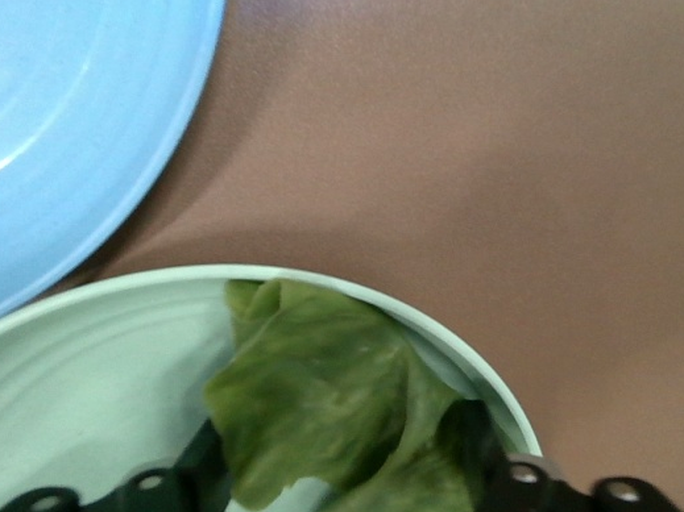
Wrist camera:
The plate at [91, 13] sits 13.4 centimeters from the gripper's fingertips.
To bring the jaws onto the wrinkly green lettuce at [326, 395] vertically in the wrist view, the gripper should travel 2.2 centimeters up.
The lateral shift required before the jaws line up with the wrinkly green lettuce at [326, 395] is 0.5 centimeters left.
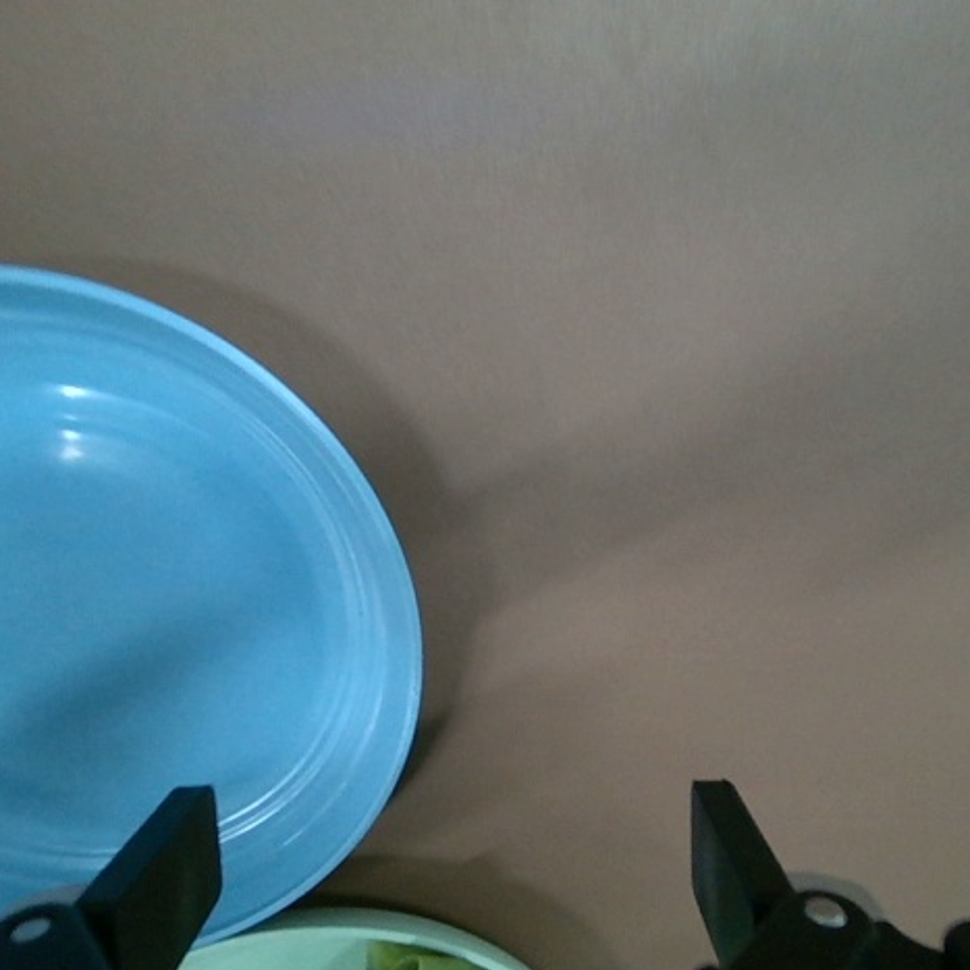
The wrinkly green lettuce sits 12.0 centimeters from the gripper's fingertips.
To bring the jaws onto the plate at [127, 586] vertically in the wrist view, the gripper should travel 2.9 centimeters up.
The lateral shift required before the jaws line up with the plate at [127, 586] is 9.4 centimeters left.
